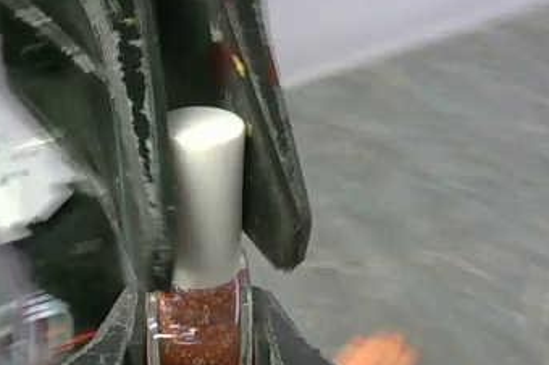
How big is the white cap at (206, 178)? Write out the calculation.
Actual span ≈ 3.3 cm
Edges: (206, 107), (206, 286)
Span in pixels = 286 − 107 = 179 px
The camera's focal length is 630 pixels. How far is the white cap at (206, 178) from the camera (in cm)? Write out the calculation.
Distance from the camera = focal length × actual span ÷ span in pixels = 630 × 3.3 ÷ 179 = 11.6 cm
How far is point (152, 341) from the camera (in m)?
0.117
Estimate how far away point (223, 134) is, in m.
0.107
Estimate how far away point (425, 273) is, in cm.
55.3
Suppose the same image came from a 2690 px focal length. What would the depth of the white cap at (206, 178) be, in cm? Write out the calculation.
Distance from the camera = focal length × actual span ÷ span in pixels = 2690 × 3.3 ÷ 179 = 49.6 cm
